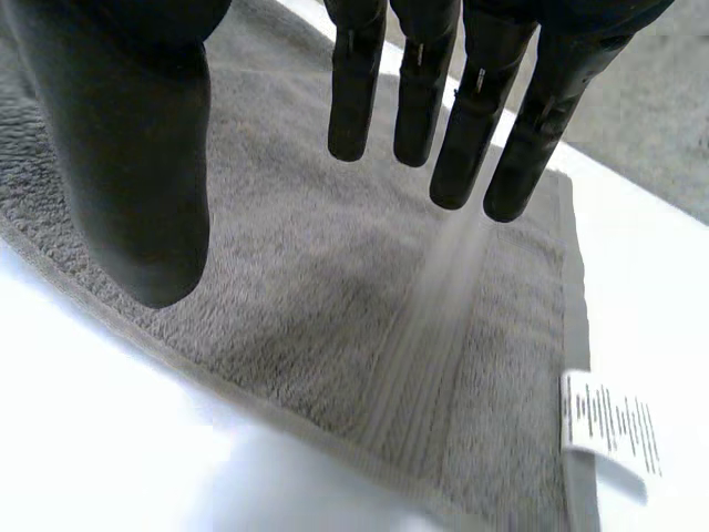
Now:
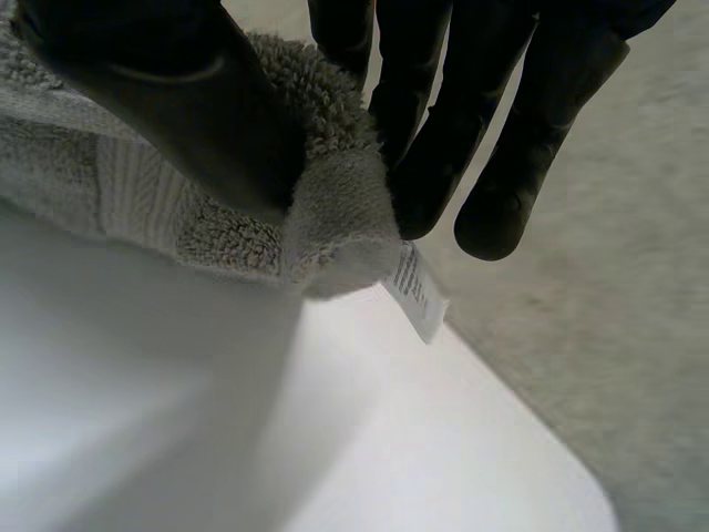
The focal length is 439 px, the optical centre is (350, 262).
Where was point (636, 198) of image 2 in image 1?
out of view
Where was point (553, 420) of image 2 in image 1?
out of view
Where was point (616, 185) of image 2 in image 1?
out of view
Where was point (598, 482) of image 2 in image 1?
out of view
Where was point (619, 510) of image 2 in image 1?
out of view
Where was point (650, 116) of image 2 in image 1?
out of view
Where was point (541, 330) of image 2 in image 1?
out of view
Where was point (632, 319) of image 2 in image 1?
out of view
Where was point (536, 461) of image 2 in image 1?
out of view
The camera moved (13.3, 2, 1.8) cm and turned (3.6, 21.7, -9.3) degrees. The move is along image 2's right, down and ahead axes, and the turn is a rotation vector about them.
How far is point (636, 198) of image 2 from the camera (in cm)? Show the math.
Same point in image 1: out of view, so can't triangulate
Depth ≈ 50.5 cm
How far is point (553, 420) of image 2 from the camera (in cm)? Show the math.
Same point in image 1: out of view, so can't triangulate
Depth ≈ 57.7 cm
